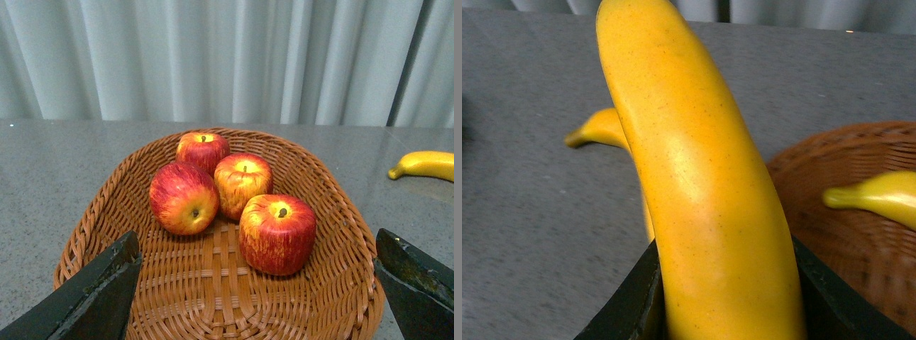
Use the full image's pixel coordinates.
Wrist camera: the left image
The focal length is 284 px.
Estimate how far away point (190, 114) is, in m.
0.65
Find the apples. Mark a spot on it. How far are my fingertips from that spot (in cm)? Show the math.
Where the fingertips would meet: at (251, 233), depth: about 10.2 cm
Apples: at (277, 234), depth: about 22.9 cm
Ahead = object depth - fingertip depth = 22.9 - 10.2 = 12.7 cm
Right of the fingertips: about 3.2 cm
Down from the fingertips: about 2.8 cm
Straight-line distance = sqrt(ahead^2 + right^2 + down^2) = sqrt(12.7^2 + 3.2^2 + 2.8^2) = 13.4 cm
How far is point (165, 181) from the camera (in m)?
0.27
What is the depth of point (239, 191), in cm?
29.4
